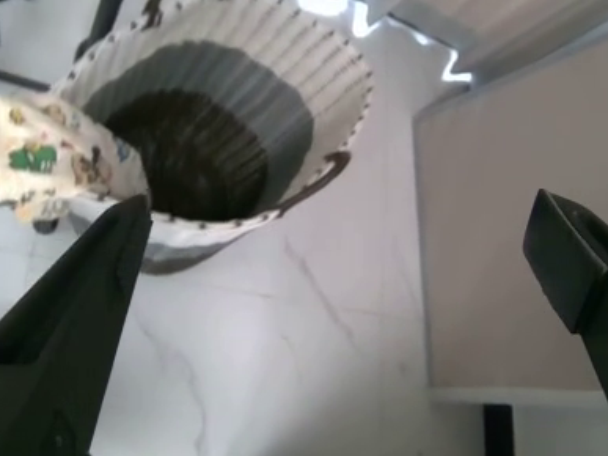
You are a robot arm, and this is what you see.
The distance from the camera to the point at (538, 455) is one hundred twenty-two centimetres.
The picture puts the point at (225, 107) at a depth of one hundred one centimetres.
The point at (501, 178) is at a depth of one hundred twenty-five centimetres.
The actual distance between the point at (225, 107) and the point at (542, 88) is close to seventy-six centimetres.
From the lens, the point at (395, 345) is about one hundred twenty-nine centimetres away.
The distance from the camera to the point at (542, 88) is one hundred twenty-one centimetres.
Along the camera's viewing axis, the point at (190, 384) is one hundred one centimetres out.
